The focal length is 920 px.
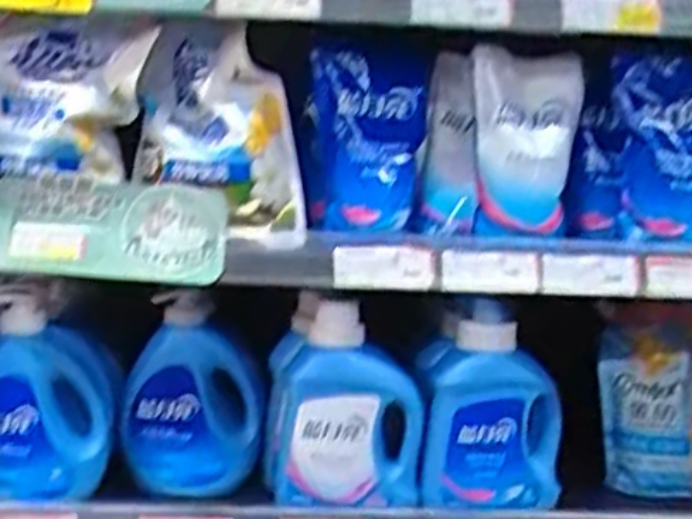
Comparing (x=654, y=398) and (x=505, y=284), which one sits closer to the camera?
(x=505, y=284)

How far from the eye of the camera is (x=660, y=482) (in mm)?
1061

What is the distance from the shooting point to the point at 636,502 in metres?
1.062

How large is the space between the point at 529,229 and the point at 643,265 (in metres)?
0.153

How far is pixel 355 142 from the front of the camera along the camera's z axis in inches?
36.76

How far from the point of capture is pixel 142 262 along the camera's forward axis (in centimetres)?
86.9

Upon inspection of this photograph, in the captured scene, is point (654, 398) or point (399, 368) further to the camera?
point (654, 398)

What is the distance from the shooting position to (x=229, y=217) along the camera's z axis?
902 mm

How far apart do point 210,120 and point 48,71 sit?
6.27 inches

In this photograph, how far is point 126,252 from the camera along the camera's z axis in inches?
34.46

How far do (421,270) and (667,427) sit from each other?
37.6 centimetres

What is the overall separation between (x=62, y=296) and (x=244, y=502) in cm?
29.7

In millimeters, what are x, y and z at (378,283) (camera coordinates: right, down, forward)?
(32, 24, 909)

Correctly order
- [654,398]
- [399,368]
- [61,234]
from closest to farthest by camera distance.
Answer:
1. [61,234]
2. [399,368]
3. [654,398]

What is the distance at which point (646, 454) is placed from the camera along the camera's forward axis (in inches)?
41.85

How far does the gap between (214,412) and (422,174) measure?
1.110ft

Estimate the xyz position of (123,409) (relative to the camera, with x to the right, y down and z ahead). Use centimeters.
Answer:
(-23.7, 16.0, 97.4)

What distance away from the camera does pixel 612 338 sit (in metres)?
1.130

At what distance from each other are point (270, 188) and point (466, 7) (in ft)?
0.832

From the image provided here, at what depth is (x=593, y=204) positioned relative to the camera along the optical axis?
3.290 ft

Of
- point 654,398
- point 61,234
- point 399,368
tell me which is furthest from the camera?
point 654,398

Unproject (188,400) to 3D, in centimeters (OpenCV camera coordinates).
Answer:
(-16.8, 15.1, 98.0)

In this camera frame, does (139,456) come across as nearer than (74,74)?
No
